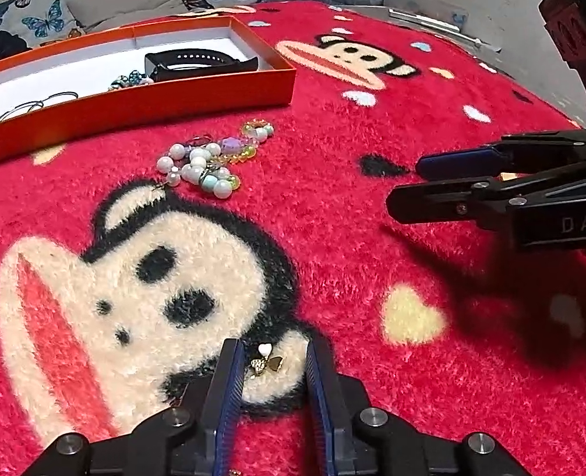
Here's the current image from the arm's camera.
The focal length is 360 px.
Can you tell if the spot at 350,420 is more than 4 cm away from the camera? True or false? True.
The spot at 334,474 or the spot at 124,73: which one is nearer the camera? The spot at 334,474.
closer to camera: the spot at 346,98 or the spot at 449,430? The spot at 449,430.
What's the distance from my viewpoint to the spot at 246,239? 16.8 cm.
Could you estimate how far the spot at 342,351 is from the camera? 13.4 cm.
In three-dimensional space, how far apart are the spot at 449,430 and the spot at 346,98? 26.9 cm.
